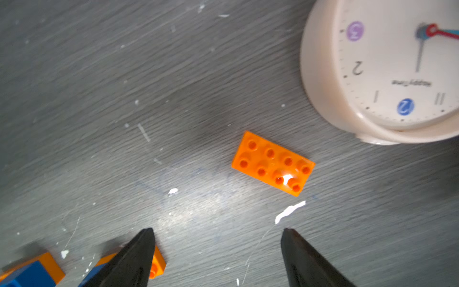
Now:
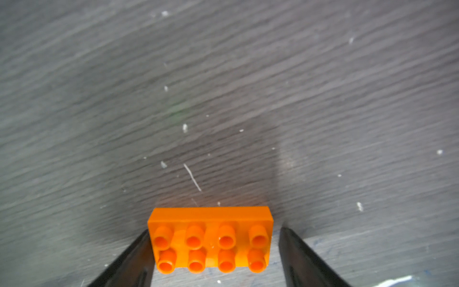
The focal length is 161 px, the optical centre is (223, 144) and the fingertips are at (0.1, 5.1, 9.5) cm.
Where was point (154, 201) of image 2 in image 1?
[123, 150]
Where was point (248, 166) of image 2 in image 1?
[174, 122]
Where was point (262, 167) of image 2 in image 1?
[182, 123]
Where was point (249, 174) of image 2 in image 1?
[176, 128]
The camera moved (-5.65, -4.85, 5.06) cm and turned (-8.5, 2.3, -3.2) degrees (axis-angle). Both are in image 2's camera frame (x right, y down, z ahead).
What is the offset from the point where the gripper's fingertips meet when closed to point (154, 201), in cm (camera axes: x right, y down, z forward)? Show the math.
In image 1: (123, 150)
Lens distortion: small
Without the rotation = (123, 150) rotated by (8.5, -2.3, 3.2) degrees = (113, 120)
Parallax in y = 120 - 201 = -81 px
Pixels from centre = 120 - 144 = -24 px
Depth = (focal length × move down - pixels from centre × move ahead) / parallax = (161 × (-4.85) - (-24) × 5.06) / (-81) = (-780.85 - (-121.44)) / (-81) = -659.41 / (-81) = 8.1 cm
Right of the camera ≈ -3.5 cm
Down from the camera ≈ 2.7 cm
Offset = (right, down, depth) - fingertips = (-3.5, 2.7, 8.1) - (0.1, 5.1, 9.5) = (-3.6, -2.4, -1.4) cm
Between the fingers? no
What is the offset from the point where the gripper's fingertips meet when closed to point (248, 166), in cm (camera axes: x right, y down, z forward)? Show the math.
In image 1: (174, 122)
Lens distortion: small
Without the rotation = (174, 122) rotated by (8.5, -2.3, 3.2) degrees = (167, 93)
Parallax in x = 167 - 248 = -81 px
Pixels from centre = 167 - 223 = -56 px
Depth = (focal length × move right - pixels from centre × move ahead) / parallax = (161 × (-5.65) - (-56) × 5.06) / (-81) = (-909.65 - (-283.36)) / (-81) = -626.29 / (-81) = 7.7 cm
Right of the camera = (x - centre x) × depth / focal length = (248 - 223) × 7.7 / 161 = 1.2 cm
Down from the camera = (y - centre y) × depth / focal length = (166 - 144) × 7.7 / 161 = 1.1 cm
Offset = (right, down, depth) - fingertips = (1.2, 1.1, 7.7) - (0.1, 5.1, 9.5) = (1.1, -4.0, -1.8) cm
Between the fingers? no
